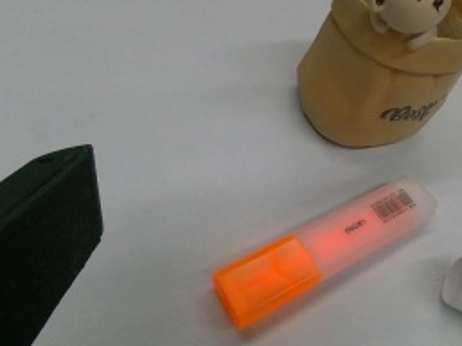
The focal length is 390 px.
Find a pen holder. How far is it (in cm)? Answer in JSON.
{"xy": [394, 65], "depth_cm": 17.7}
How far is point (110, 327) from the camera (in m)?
0.15
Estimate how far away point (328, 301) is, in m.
0.17
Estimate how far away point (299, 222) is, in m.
0.19
